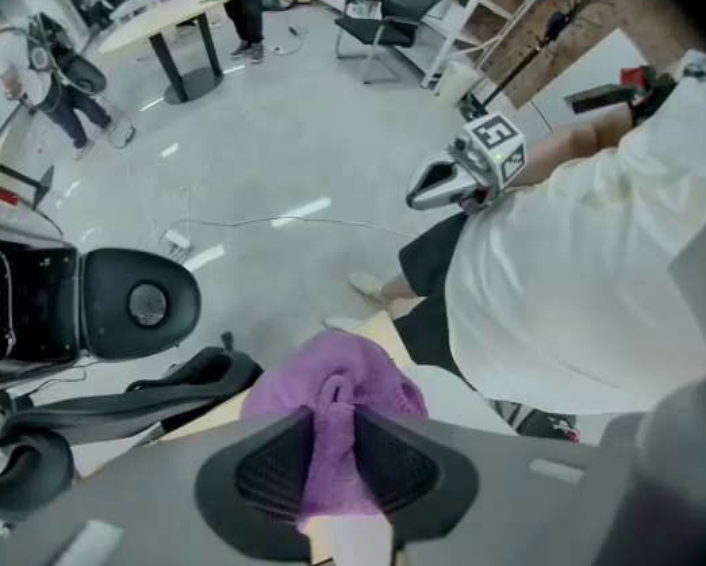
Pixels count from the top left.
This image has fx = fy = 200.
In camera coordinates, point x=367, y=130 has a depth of 137cm.
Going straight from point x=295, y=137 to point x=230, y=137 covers 45cm.
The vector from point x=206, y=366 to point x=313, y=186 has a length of 113cm.
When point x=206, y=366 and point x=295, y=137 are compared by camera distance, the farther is point x=295, y=137.
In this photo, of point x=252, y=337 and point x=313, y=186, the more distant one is point x=313, y=186.
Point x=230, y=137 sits 112cm from the camera.
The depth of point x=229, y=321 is 99cm.
